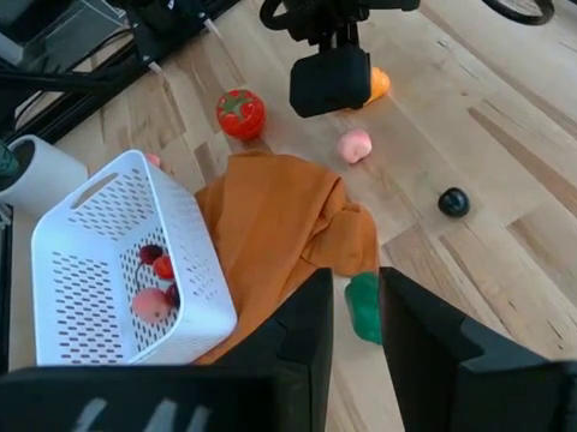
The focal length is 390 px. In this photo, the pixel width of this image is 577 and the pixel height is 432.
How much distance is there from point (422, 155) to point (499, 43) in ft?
0.456

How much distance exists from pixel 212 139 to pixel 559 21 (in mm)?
389

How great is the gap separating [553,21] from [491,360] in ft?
1.365

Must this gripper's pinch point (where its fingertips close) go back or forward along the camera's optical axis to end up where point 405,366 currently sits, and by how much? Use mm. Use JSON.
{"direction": "back", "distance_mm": 30}

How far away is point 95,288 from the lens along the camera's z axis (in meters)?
0.425

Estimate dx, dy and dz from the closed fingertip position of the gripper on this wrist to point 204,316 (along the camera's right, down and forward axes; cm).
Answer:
(-8.5, 6.0, 20.3)

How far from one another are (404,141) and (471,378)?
0.338 metres

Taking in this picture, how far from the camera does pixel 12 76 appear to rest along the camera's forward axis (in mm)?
575

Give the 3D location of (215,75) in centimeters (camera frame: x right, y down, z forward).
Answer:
(-9.9, -19.5, 54.7)

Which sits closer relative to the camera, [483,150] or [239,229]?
[483,150]

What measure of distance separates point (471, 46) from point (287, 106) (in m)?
0.206

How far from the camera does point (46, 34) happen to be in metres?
3.187

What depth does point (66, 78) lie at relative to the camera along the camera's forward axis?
60.6 cm

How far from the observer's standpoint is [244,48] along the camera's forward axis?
54.3 cm

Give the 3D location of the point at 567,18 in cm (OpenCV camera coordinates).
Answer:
(25.9, -18.4, 33.6)

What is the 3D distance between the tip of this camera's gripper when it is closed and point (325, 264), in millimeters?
240

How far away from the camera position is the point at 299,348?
0.206ft

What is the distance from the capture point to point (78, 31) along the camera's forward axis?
2.970 metres

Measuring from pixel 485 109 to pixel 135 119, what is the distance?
47.8cm

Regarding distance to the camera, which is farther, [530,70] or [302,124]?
[302,124]

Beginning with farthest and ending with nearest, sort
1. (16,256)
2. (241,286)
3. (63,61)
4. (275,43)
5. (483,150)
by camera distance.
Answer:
(63,61) → (16,256) → (275,43) → (241,286) → (483,150)

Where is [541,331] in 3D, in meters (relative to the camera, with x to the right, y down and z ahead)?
(0.174, 0.080, 0.251)

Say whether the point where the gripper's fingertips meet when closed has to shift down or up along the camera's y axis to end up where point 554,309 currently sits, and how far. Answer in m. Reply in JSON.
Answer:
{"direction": "down", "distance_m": 0.046}

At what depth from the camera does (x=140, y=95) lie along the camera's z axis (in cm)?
61.3

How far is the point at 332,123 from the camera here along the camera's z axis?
415mm

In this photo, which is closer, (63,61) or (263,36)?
(263,36)

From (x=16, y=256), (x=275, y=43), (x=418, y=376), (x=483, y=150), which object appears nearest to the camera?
(x=418, y=376)
